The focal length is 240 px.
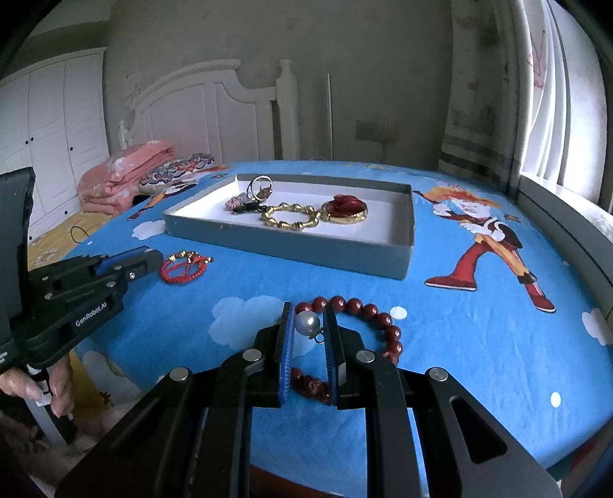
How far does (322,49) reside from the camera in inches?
29.36

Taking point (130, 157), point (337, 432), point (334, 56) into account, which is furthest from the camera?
point (130, 157)

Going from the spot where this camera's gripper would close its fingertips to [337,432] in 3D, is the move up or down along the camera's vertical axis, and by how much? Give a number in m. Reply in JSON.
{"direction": "down", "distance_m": 0.054}

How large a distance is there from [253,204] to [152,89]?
1550mm

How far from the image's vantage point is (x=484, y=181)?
0.547 meters

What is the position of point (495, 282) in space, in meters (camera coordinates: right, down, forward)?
(0.179, 0.028, 0.172)

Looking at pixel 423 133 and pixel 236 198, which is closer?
pixel 236 198

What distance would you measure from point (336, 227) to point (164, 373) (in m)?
0.221

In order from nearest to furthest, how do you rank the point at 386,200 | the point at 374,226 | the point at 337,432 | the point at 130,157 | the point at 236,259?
1. the point at 337,432
2. the point at 236,259
3. the point at 374,226
4. the point at 386,200
5. the point at 130,157

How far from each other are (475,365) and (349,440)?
0.092 metres

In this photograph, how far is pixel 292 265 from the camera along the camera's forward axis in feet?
0.703

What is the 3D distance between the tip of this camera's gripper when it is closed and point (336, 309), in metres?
0.036

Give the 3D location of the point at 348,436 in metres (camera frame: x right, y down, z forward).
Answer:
(0.020, 0.092, 0.091)

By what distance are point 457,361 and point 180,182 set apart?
2.060 ft

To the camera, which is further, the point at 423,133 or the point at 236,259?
the point at 423,133

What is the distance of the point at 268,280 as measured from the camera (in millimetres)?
199

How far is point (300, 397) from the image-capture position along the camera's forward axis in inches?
4.43

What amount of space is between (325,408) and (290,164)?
548 millimetres

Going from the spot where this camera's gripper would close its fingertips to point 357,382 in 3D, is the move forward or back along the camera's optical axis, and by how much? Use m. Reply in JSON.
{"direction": "back", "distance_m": 0.064}

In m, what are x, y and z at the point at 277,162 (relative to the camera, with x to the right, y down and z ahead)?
(-0.083, -0.240, 0.589)

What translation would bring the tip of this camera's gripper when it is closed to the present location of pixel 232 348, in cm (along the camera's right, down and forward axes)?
(-5.1, 2.6, 1.2)

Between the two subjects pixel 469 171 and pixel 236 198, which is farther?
pixel 469 171

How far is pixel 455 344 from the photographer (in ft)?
0.421

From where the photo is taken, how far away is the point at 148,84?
1.034 metres

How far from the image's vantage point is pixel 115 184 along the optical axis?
88.0 cm

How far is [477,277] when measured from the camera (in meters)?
0.182

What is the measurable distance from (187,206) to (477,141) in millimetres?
763
